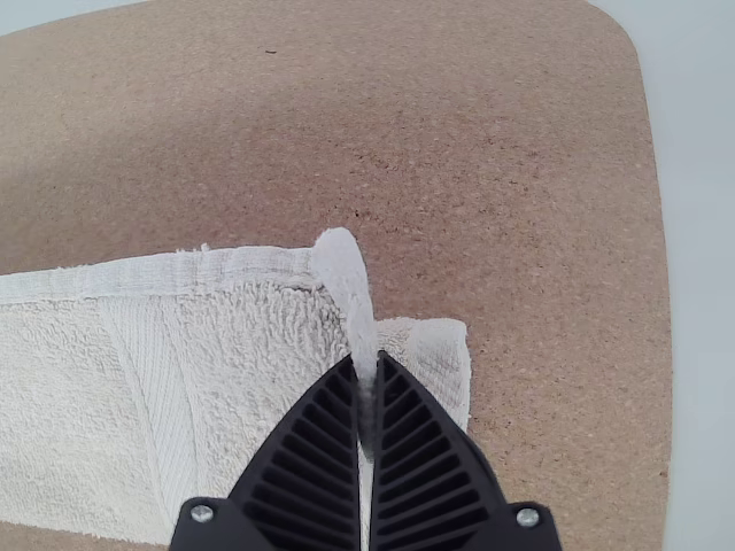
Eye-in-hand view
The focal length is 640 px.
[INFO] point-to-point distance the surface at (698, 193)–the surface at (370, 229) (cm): 15
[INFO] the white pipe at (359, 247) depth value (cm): White pipe not visible.
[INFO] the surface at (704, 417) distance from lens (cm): 22
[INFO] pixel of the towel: (247, 333)
